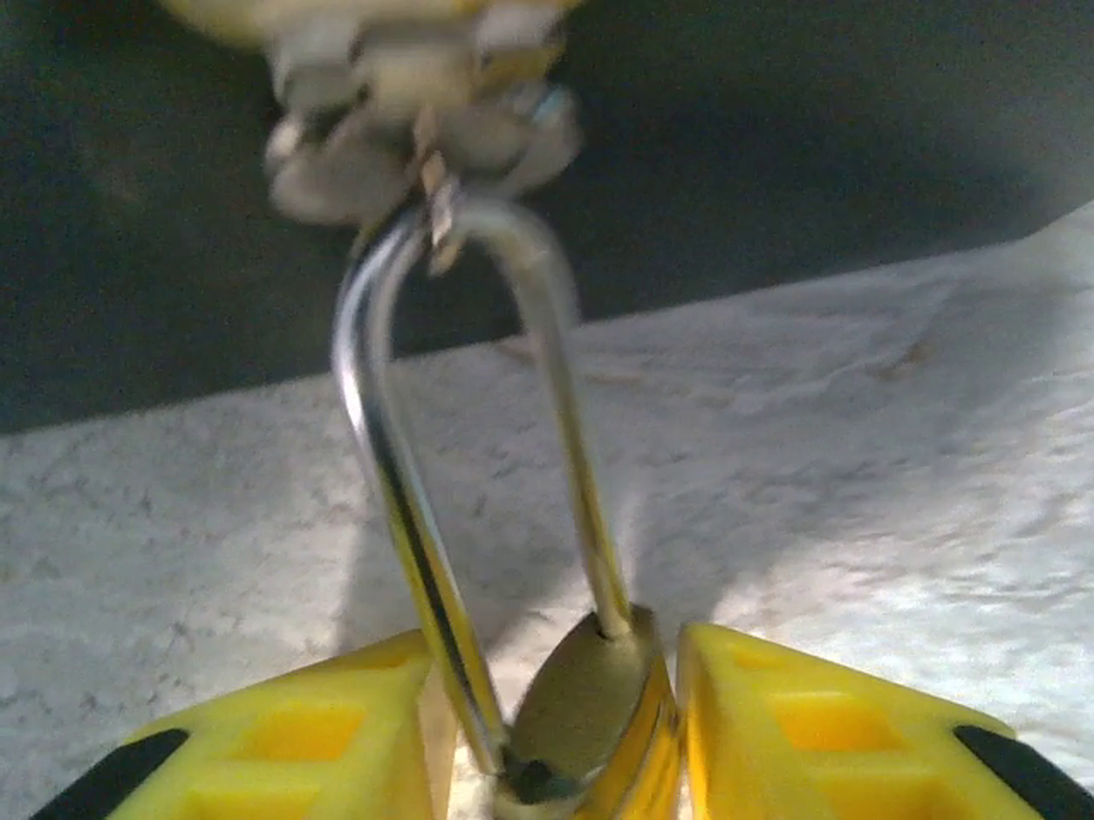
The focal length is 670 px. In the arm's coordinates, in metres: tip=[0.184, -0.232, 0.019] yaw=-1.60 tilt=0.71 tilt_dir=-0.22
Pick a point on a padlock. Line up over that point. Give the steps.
Padlock: at (590, 709)
Spot straight below the gripper: (564, 663)
Gap right in the picture ≈ 0.000 m
Gap up in the picture ≈ -0.003 m
Picture right, in the arm's axes = (cos(yaw), sin(yaw)) = (cos(-1.60), sin(-1.60)) = (-0.029, -1.000)
Picture up, in the arm's axes = (-sin(yaw), cos(yaw)) = (1.000, -0.029)
Move = gap right × picture right + gap up × picture up = 0.000 × (-0.029, -1.000) + (-0.003) × (1.000, -0.029) = (-0.003, 0.000) m
New position = tip + move = (0.184, -0.232) + (-0.003, 0.000) = (0.181, -0.232) m
Distance to move = √((-0.003)² + 0.000²) = 0.003 m
Already lined up (within 0.02 m)? 0.003 < 0.02, so yes
